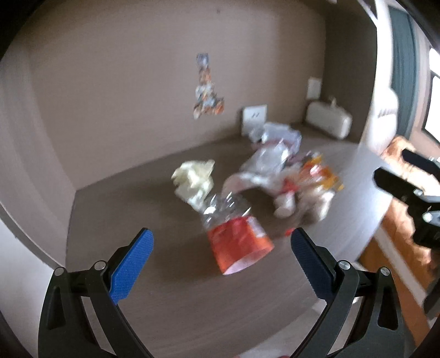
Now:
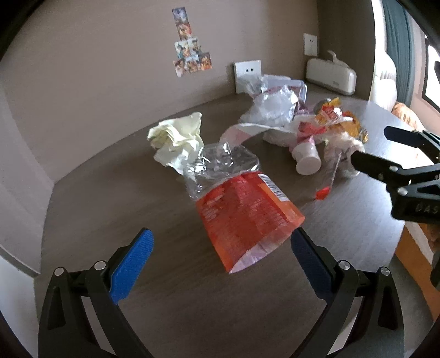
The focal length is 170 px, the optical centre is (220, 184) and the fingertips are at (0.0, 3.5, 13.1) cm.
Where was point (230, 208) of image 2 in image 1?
[228, 237]
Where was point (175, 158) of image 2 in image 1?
[192, 197]
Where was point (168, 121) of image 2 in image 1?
[188, 164]
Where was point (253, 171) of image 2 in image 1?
[244, 216]
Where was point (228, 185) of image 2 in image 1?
[228, 224]
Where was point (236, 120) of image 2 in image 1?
[238, 167]
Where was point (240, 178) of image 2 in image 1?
[235, 220]
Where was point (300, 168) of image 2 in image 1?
[277, 214]
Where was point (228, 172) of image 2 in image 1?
[229, 213]
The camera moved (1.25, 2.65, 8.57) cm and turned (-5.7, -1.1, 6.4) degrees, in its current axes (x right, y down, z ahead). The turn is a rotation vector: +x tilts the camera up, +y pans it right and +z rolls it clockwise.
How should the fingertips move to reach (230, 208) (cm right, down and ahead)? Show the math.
In image 1: (228, 237)
Lens distortion: too large to triangulate
Estimated depth ≈ 11.6 cm
Right of the camera = (x - centre x) × depth / focal length = (230 - 220) × 11.6 / 170 = 0.7 cm
Down from the camera = (y - centre y) × depth / focal length = (208 - 184) × 11.6 / 170 = 1.6 cm
Offset = (right, down, depth) - fingertips = (0.7, 1.6, 11.6) - (0.0, 3.5, 13.1) = (0.7, -1.9, -1.5) cm
Between the fingers? no
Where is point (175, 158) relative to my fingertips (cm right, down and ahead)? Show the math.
In image 1: (192, 197)
Lens distortion: small
Without the rotation = (192, 197) rotated by (5.7, 1.1, -6.4) degrees = (196, 183)
Parallax in y = 183 - 158 = 25 px
Pixels from centre = 183 - 184 = -1 px
Depth = (focal length × move down - pixels from centre × move ahead) / parallax = (170 × 2.65 - (-1) × 8.57) / 25 = (450.5 - (-8.57)) / 25 = 459.07 / 25 = 18.4 cm
Right of the camera = (x - centre x) × depth / focal length = (175 - 220) × 18.4 / 170 = -4.9 cm
Down from the camera = (y - centre y) × depth / focal length = (158 - 184) × 18.4 / 170 = -2.8 cm
Offset = (right, down, depth) - fingertips = (-4.9, -2.8, 18.4) - (0.0, 3.5, 13.1) = (-4.9, -6.3, 5.3) cm
Between the fingers? no
